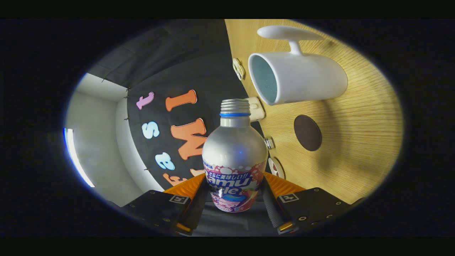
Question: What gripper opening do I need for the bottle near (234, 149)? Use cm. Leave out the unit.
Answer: 6.2

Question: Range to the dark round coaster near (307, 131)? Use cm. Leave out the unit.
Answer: 21.1

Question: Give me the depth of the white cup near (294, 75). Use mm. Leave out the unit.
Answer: 80

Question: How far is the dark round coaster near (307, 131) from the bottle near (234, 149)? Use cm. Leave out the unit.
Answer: 19.9

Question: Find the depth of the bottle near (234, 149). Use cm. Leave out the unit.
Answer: 9.4

